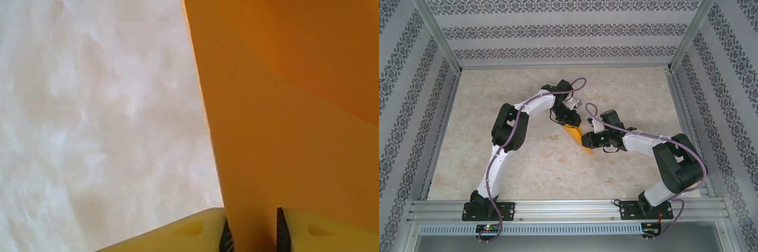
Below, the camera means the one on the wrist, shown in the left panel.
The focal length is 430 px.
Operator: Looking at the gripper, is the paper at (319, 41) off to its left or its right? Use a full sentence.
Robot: Compared with the jaws, the paper at (319, 41) is off to the right.
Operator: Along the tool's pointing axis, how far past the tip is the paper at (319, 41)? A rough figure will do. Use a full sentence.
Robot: The paper at (319, 41) lies ahead of the gripper tips, along the gripper axis, by 5 cm.
